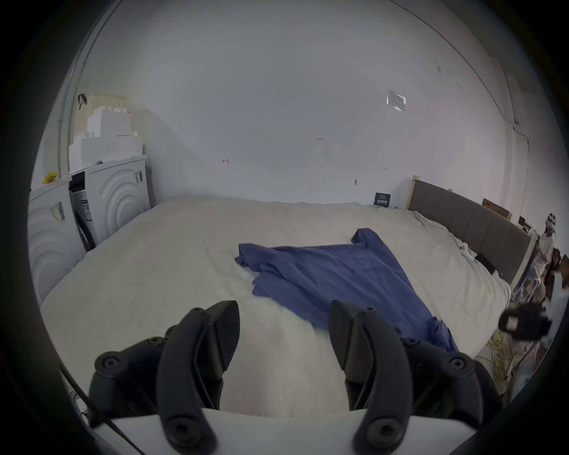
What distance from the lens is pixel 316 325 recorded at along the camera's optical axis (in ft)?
1.03

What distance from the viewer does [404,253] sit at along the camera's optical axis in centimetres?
60.9

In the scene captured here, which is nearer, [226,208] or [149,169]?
[226,208]

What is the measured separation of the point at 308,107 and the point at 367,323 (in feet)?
4.16

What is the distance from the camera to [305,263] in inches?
20.11

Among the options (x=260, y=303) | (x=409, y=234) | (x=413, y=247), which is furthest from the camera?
(x=409, y=234)

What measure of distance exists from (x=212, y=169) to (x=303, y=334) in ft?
3.77

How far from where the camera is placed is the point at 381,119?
102.7 cm

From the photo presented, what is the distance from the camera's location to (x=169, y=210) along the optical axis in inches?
31.52

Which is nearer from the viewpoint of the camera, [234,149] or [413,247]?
[413,247]

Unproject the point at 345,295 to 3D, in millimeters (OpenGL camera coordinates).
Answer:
(157, -175, -397)

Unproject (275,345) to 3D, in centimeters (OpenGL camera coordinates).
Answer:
(-1.9, -22.7, -27.3)

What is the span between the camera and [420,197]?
3.660 feet

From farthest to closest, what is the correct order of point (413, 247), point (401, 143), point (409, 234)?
point (401, 143) > point (409, 234) > point (413, 247)

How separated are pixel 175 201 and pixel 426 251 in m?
1.47

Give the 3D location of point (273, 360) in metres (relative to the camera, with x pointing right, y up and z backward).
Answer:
(-0.021, -0.242, -0.244)

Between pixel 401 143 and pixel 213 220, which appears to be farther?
pixel 401 143

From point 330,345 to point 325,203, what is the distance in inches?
43.71

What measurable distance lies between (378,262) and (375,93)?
1.33m

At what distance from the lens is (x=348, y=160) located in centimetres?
115.7

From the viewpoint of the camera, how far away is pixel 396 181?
126.1cm

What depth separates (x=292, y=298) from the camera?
0.38 meters

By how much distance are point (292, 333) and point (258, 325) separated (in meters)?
0.07
